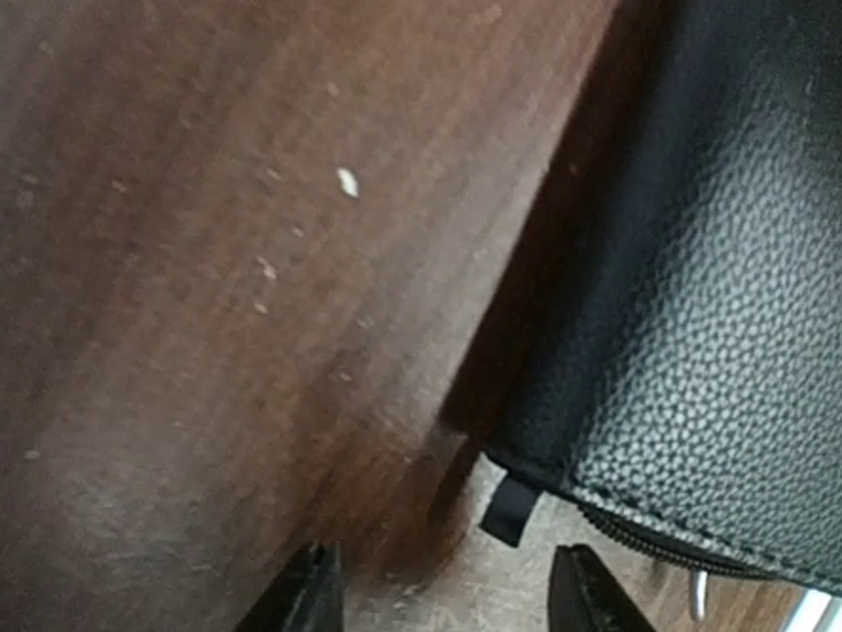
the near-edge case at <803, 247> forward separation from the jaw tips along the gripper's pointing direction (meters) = 0.037
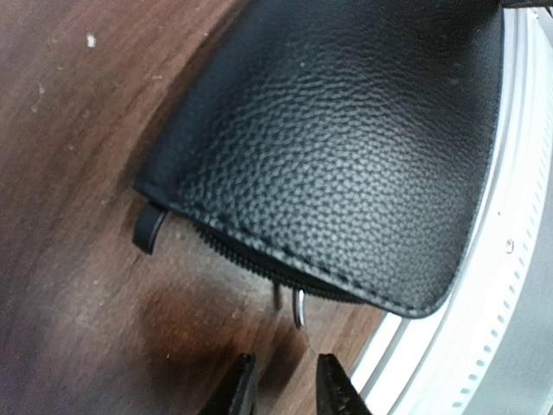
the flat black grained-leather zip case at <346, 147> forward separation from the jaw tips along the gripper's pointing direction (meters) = 0.009
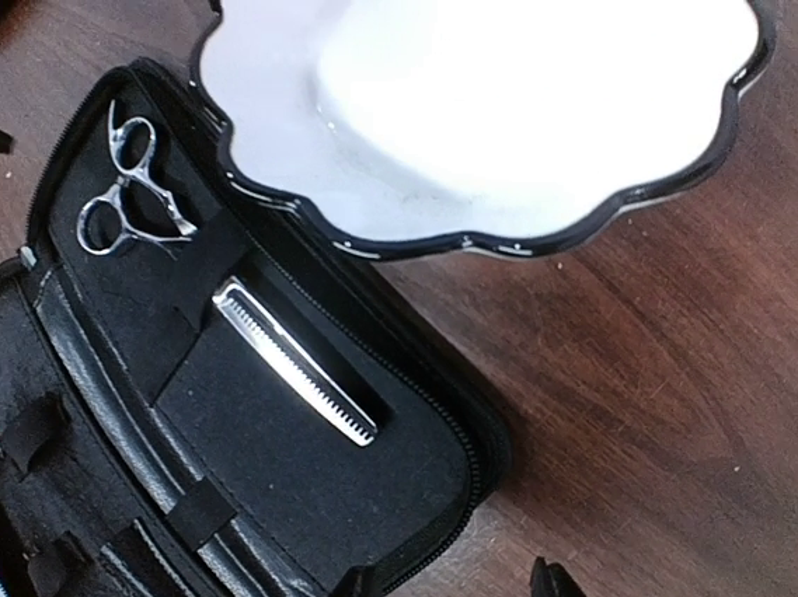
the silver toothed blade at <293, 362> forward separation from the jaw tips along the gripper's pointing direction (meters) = 0.055
